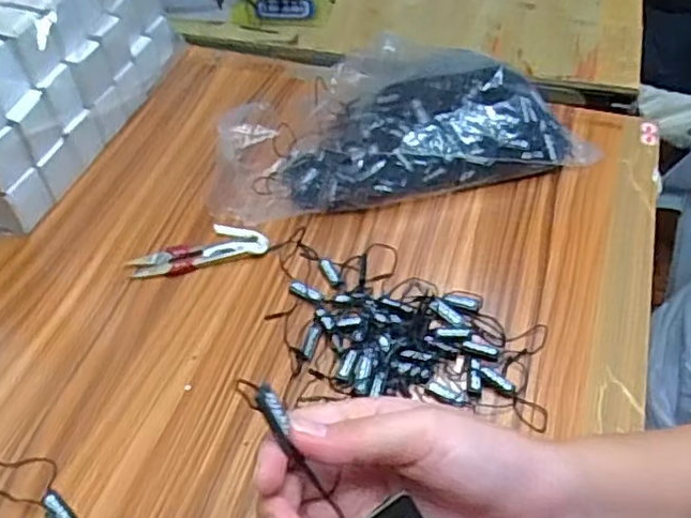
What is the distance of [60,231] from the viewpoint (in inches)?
22.75

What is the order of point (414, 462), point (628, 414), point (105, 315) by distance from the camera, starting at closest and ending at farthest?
point (414, 462)
point (628, 414)
point (105, 315)

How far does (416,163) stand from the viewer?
0.559 m

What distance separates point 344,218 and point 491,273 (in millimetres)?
130

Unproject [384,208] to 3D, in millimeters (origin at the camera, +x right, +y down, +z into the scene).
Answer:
(32, -42, 568)

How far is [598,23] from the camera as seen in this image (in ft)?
2.386

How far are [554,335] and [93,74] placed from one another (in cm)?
44.3

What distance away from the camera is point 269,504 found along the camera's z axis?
247 mm

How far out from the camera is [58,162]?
0.586 meters

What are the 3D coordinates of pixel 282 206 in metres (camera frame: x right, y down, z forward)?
(-0.051, -0.043, 0.559)

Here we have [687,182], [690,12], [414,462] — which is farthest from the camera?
[687,182]

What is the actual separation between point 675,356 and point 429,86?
0.619 m

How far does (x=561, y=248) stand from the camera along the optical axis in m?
0.533

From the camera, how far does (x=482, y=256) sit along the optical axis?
0.537 metres

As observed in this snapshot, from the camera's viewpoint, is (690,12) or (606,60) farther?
(690,12)

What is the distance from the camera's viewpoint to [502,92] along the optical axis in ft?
1.847

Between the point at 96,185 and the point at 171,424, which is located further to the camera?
the point at 96,185

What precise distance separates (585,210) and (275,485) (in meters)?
0.401

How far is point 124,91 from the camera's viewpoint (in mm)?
648

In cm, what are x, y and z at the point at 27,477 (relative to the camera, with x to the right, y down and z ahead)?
(-19.5, 13.4, 42.6)

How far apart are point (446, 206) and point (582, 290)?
13.7 cm

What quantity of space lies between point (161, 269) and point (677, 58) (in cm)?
90.4

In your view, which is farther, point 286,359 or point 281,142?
point 281,142
